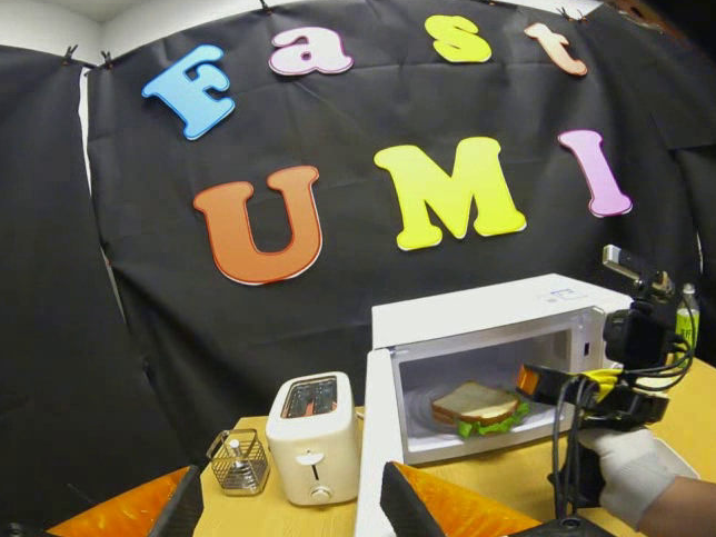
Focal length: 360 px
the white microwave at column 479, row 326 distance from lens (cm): 43.4
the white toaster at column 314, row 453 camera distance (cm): 37.6
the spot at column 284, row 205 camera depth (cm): 78.8
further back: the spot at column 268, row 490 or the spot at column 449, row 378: spot at column 449, row 378
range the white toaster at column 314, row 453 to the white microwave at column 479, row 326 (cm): 27.6
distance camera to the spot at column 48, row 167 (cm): 55.5
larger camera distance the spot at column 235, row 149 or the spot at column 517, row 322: spot at column 235, row 149
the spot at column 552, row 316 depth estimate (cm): 42.8
